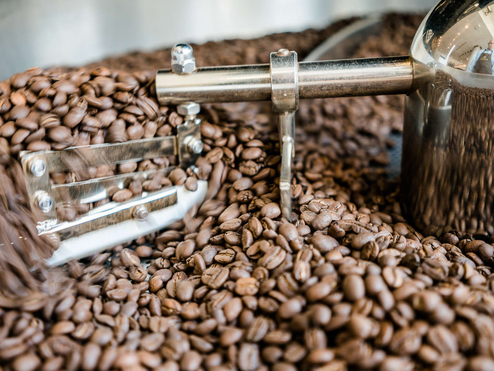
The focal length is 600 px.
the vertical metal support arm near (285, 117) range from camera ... 31.6cm
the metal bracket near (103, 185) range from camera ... 30.5cm
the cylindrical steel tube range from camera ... 30.9cm
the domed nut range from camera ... 31.2cm
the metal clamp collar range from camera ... 30.7cm
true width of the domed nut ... 1.2cm
